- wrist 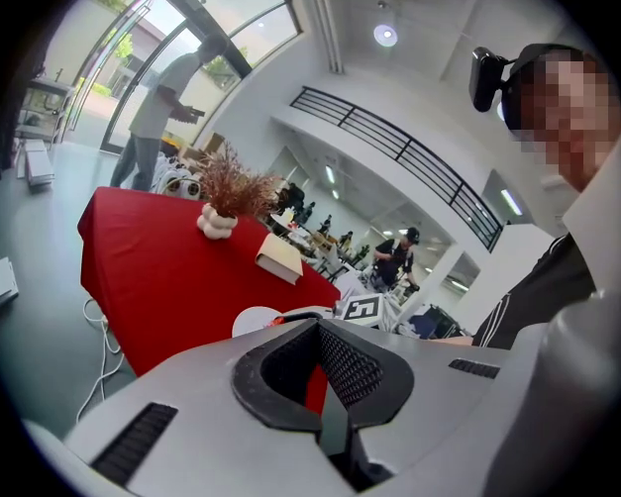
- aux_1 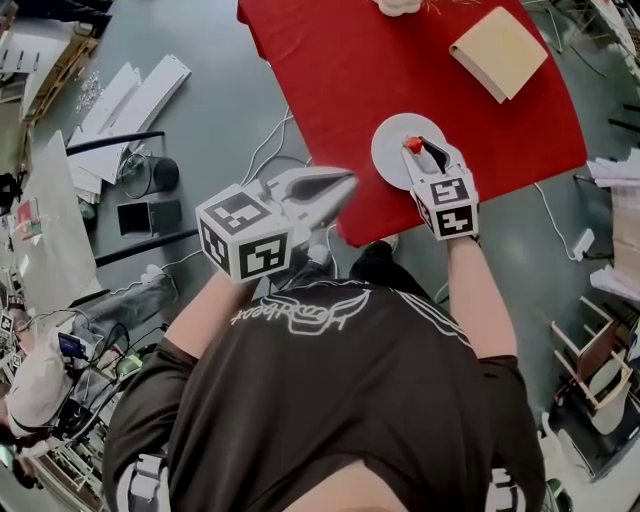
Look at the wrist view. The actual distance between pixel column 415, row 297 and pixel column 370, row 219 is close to 3.3 m.
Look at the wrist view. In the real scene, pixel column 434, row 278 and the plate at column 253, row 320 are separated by 3.6 m, point to point.
